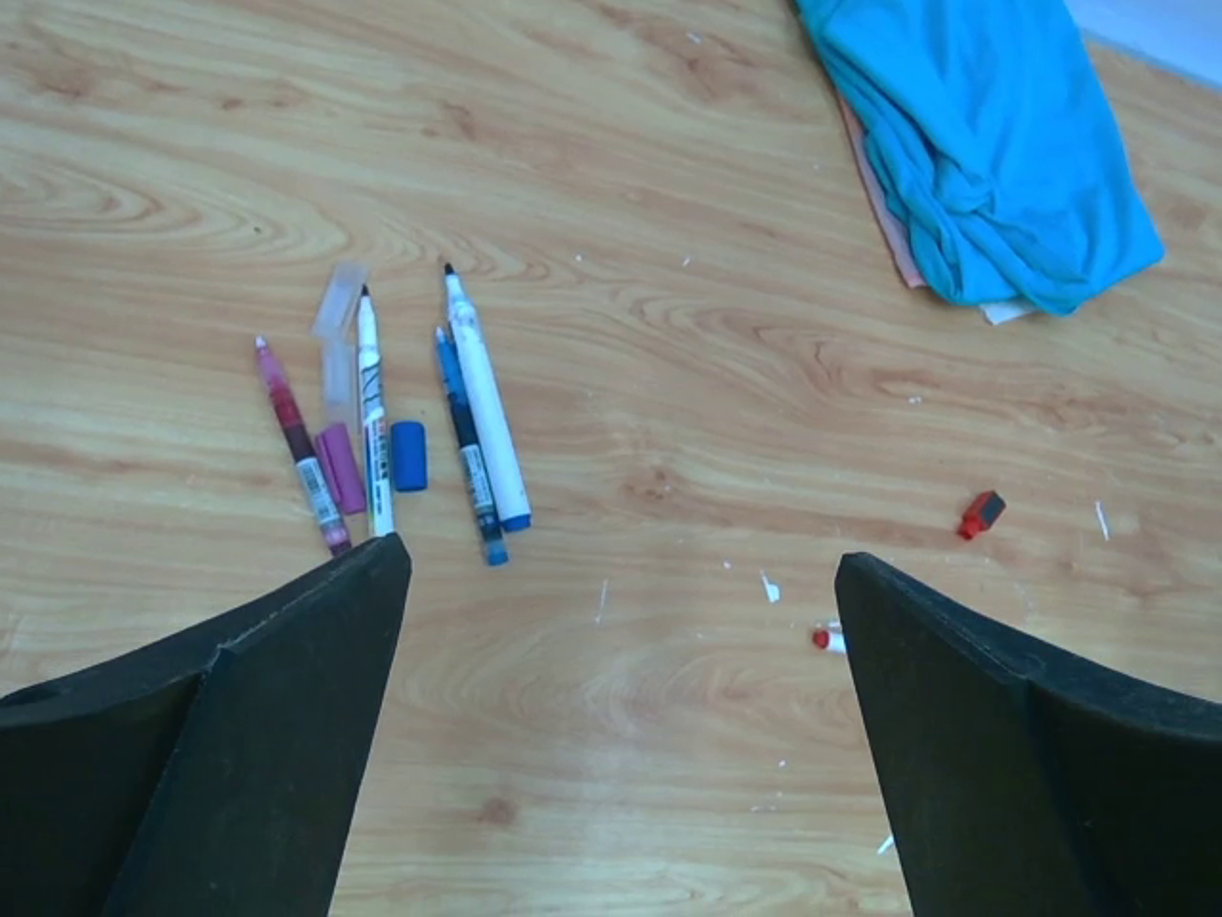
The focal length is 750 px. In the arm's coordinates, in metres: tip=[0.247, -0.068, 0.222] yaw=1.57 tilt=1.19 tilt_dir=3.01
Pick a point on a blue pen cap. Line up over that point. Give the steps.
Blue pen cap: pixel (411, 457)
Where the gripper would land: (478, 631)
Error right in the picture: about -0.039 m
Error up in the picture: about 0.075 m
Picture right, in the arm's axes = (cos(yaw), sin(yaw)) = (cos(1.57), sin(1.57)) = (0.001, 1.000)
Picture up, in the arm's axes = (-sin(yaw), cos(yaw)) = (-1.000, 0.001)
Move = error right * picture right + error up * picture up = -0.039 * (0.001, 1.000) + 0.075 * (-1.000, 0.001) = (-0.075, -0.039) m
Goal = tip + move = (0.247, -0.068) + (-0.075, -0.039) = (0.172, -0.107) m
Distance to move = sqrt((-0.075)^2 + (-0.039)^2) = 0.085 m
Lined up before moving (within 0.02 m)? 0.085 >= 0.02, so no
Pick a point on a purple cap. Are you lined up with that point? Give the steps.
Purple cap: pixel (340, 469)
Where the gripper would land: (478, 631)
Error right in the picture: about -0.068 m
Error up in the picture: about 0.067 m
Picture right, in the arm's axes = (cos(yaw), sin(yaw)) = (cos(1.57), sin(1.57)) = (0.001, 1.000)
Picture up, in the arm's axes = (-sin(yaw), cos(yaw)) = (-1.000, 0.001)
Move = error right * picture right + error up * picture up = -0.068 * (0.001, 1.000) + 0.067 * (-1.000, 0.001) = (-0.067, -0.068) m
Goal = tip + move = (0.247, -0.068) + (-0.067, -0.068) = (0.180, -0.136) m
Distance to move = sqrt((-0.067)^2 + (-0.068)^2) = 0.095 m
Lined up (within 0.02 m)? 0.095 >= 0.02, so no
